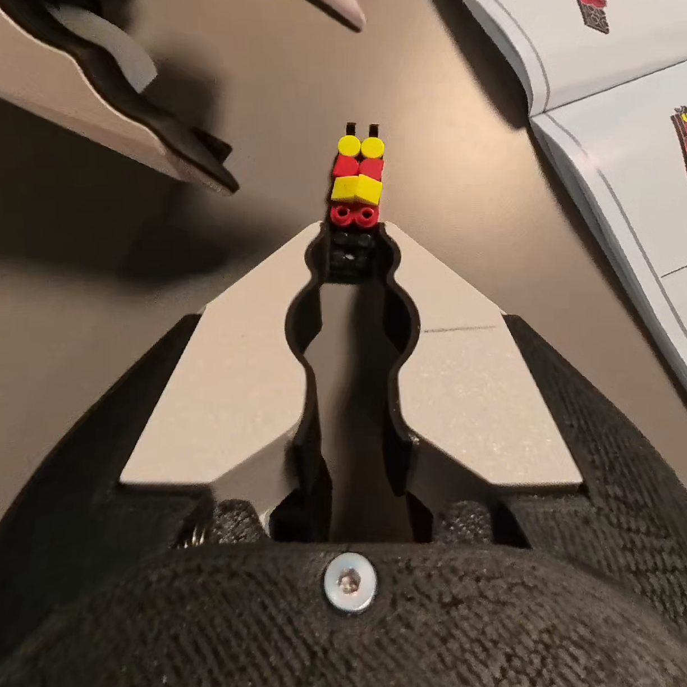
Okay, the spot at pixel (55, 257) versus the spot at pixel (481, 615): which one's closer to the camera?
the spot at pixel (481, 615)
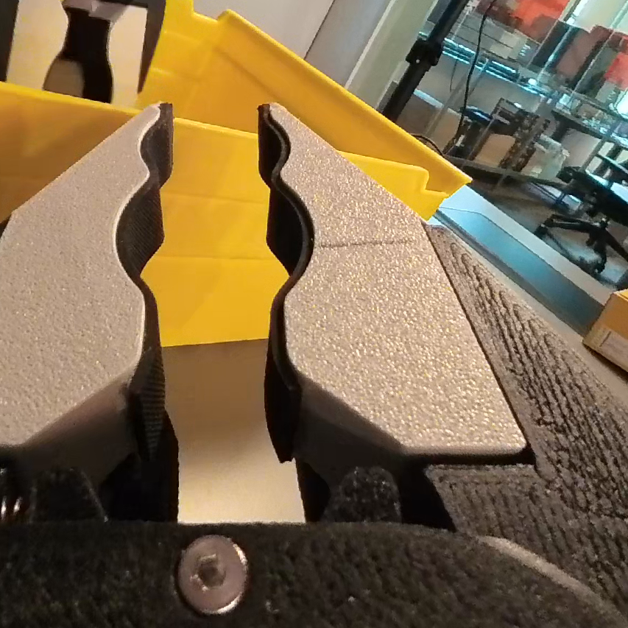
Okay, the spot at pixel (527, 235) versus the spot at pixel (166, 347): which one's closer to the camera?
the spot at pixel (166, 347)
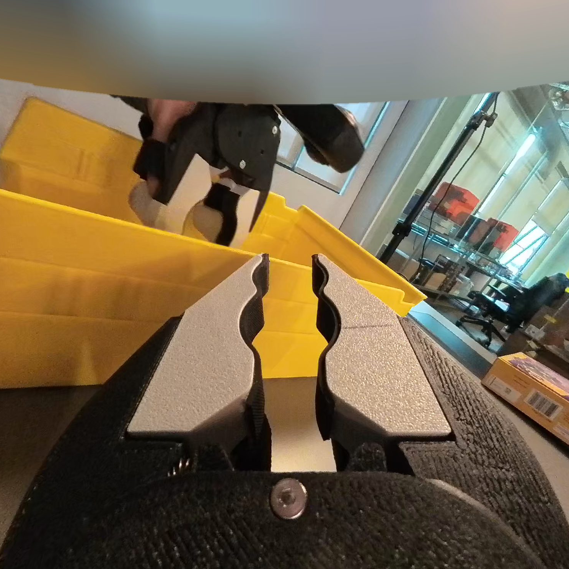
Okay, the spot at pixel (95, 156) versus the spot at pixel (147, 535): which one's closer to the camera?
the spot at pixel (147, 535)
